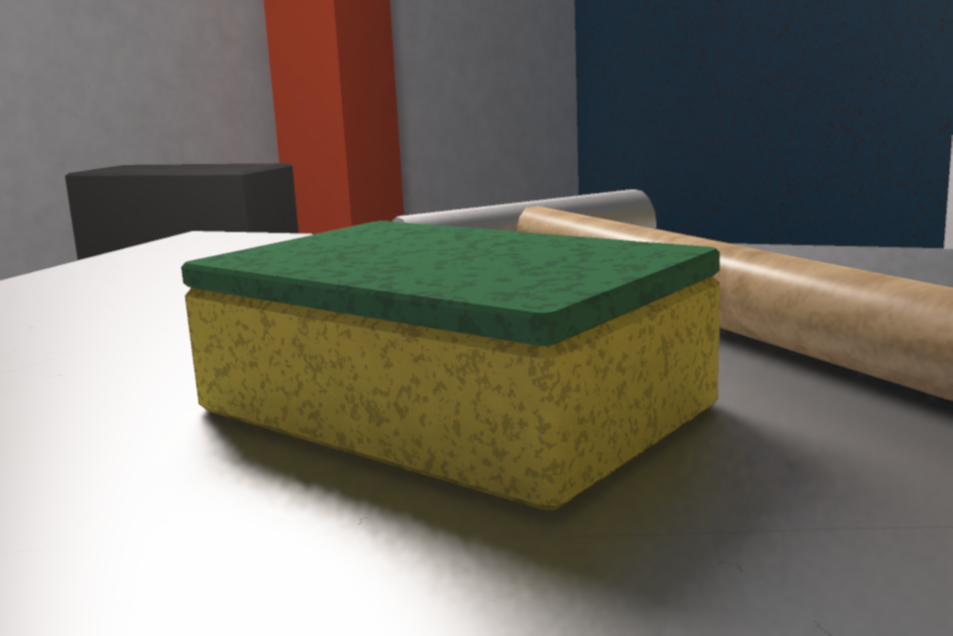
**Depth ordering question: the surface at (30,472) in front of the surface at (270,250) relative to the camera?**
yep

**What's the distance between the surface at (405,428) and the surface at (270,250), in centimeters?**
~7.2 cm

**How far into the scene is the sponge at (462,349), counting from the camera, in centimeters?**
~17.6 cm

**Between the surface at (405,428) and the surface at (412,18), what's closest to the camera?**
the surface at (405,428)

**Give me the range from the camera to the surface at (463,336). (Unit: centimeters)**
~17.7 cm

